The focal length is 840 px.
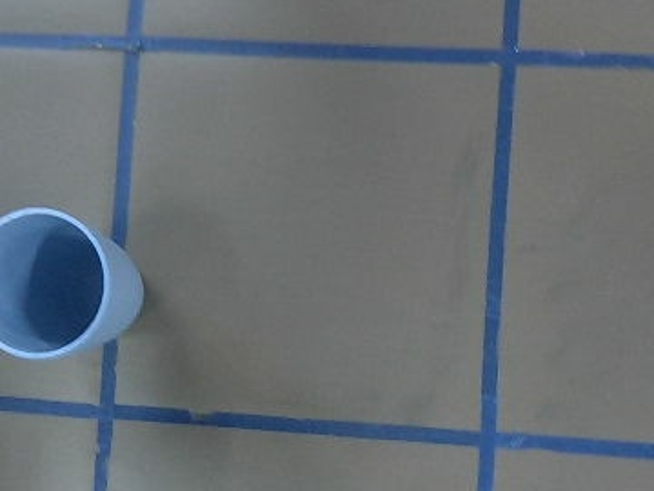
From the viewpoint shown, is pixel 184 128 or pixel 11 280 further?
pixel 184 128

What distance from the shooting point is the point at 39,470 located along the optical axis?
21.41 inches

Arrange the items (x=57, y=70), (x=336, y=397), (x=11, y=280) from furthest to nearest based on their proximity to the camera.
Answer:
1. (x=57, y=70)
2. (x=336, y=397)
3. (x=11, y=280)

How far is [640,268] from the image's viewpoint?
52.3 centimetres

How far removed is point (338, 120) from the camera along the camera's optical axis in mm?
548

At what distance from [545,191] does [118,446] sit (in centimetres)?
31.9

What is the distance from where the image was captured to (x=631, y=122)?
531mm

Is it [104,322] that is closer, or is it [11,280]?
[104,322]

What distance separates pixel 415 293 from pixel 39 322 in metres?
0.233

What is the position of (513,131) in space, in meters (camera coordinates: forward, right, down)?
(0.537, 0.118, -0.071)

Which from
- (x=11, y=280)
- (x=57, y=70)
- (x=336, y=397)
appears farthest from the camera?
(x=57, y=70)

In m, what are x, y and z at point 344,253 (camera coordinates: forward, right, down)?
(0.540, 0.011, 0.005)

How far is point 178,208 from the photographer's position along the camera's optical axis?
0.552 meters

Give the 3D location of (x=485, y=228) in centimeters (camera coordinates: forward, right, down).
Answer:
(53.3, 10.0, -1.1)

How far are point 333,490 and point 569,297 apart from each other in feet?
0.632

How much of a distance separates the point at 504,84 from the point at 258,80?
157 millimetres

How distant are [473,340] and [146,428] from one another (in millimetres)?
219

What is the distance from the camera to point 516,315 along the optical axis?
52.6 cm

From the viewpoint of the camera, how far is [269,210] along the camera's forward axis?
547 millimetres

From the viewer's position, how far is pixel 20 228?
0.470 meters

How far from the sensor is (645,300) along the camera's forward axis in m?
0.520

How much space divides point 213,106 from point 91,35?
9.5 cm
